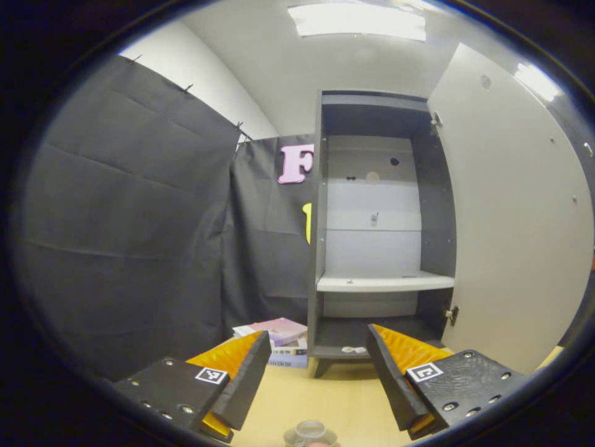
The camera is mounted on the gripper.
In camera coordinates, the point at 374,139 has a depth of 740 millimetres.
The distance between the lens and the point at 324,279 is 521 millimetres.
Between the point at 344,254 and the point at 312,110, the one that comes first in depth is the point at 344,254.
